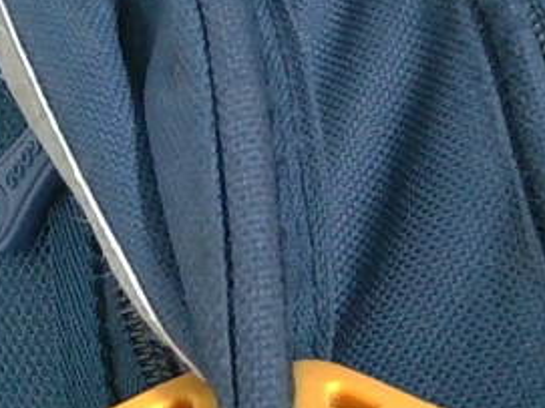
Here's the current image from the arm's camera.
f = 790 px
Which is the closer of the two, the point at [499, 254] or the point at [47, 354]? Reply in plain English. -> Of the point at [47, 354] and the point at [499, 254], the one nearer the lens is the point at [499, 254].
Tell me how far into the scene the point at [157, 87] sits, measured from the camera. Reply in plain English. -> The depth of the point at [157, 87] is 90 mm.
Estimate how far from the lens the point at [119, 212] is. Reply in plain English. -> Seen from the camera, the point at [119, 212] lies at a depth of 90 mm.
Which of these is closer to the viewer: the point at [304, 179] or the point at [278, 298]? Reply in plain English. -> Of the point at [304, 179] and the point at [278, 298], nearest the camera position is the point at [278, 298].
How far does the camera sit from the point at [497, 302]? Reply in plain English. -> The point at [497, 302] sits 98 mm from the camera.
If you stretched a string from the point at [278, 298] straight to the point at [47, 354], how long would it be? Reply in plain English. -> A string stretched from the point at [278, 298] to the point at [47, 354] would measure 59 mm.
